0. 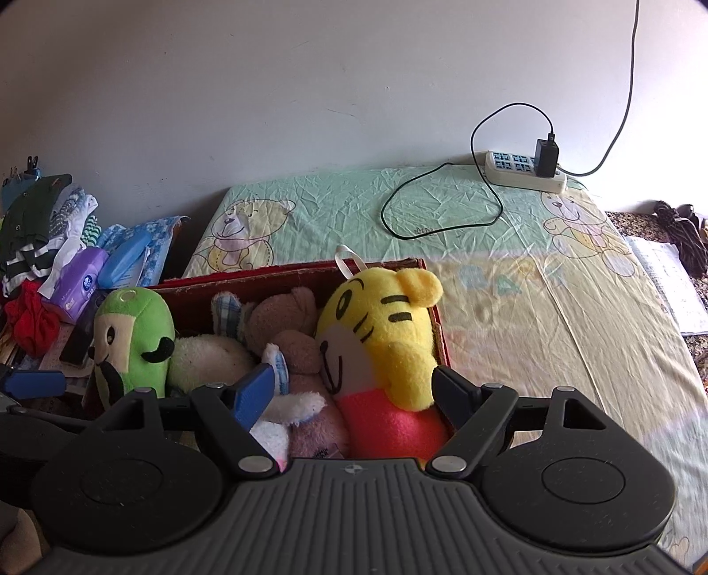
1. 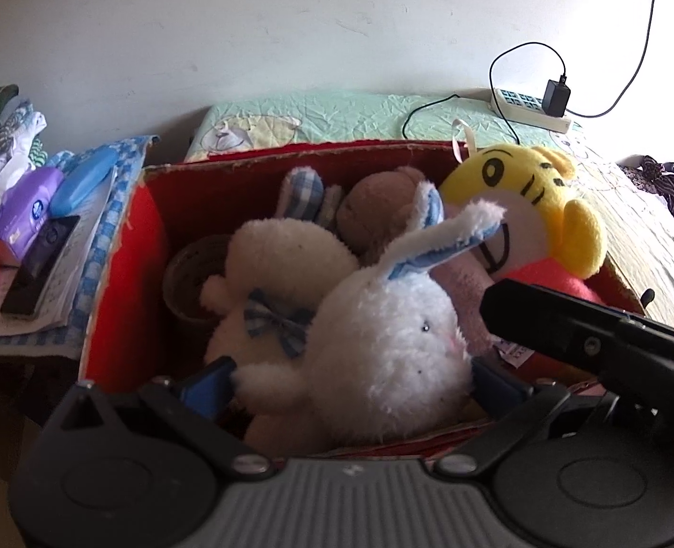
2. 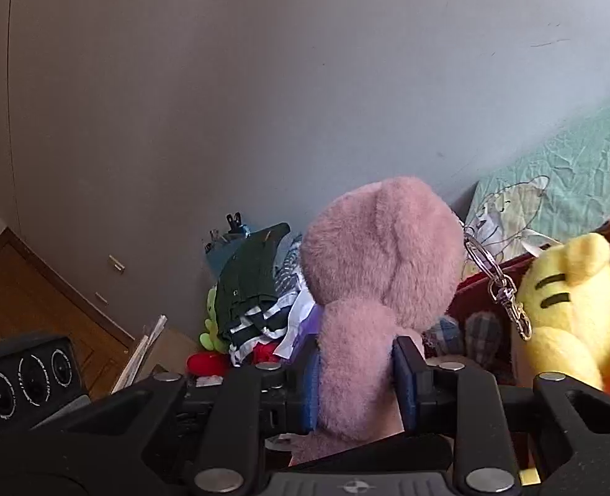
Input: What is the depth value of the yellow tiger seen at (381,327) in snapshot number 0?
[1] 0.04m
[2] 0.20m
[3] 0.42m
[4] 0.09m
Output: [2] 0.20m
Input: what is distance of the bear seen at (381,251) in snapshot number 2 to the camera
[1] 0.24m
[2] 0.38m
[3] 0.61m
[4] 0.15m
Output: [4] 0.15m
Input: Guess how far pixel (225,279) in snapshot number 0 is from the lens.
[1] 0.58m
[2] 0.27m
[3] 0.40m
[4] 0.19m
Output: [2] 0.27m
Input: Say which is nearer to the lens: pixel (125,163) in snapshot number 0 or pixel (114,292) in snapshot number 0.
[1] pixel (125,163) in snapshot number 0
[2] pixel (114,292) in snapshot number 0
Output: [2] pixel (114,292) in snapshot number 0
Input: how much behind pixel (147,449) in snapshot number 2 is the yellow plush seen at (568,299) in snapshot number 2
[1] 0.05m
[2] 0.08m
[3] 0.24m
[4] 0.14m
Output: [4] 0.14m
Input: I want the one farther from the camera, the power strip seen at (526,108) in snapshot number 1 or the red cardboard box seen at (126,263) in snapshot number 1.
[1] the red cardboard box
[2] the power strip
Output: [2] the power strip
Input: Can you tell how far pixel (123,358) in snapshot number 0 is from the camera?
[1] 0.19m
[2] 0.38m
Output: [1] 0.19m
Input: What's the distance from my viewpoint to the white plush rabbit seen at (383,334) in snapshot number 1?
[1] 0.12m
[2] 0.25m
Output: [1] 0.12m
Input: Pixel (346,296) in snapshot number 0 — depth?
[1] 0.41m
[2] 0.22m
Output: [2] 0.22m
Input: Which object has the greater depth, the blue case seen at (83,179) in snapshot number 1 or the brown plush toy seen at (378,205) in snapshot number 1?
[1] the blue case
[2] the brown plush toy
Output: [1] the blue case
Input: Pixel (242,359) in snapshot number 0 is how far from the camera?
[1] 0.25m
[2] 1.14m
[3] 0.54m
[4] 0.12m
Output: [1] 0.25m
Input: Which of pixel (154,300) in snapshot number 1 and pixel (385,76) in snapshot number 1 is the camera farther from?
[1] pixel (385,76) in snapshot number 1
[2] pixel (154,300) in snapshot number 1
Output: [1] pixel (385,76) in snapshot number 1
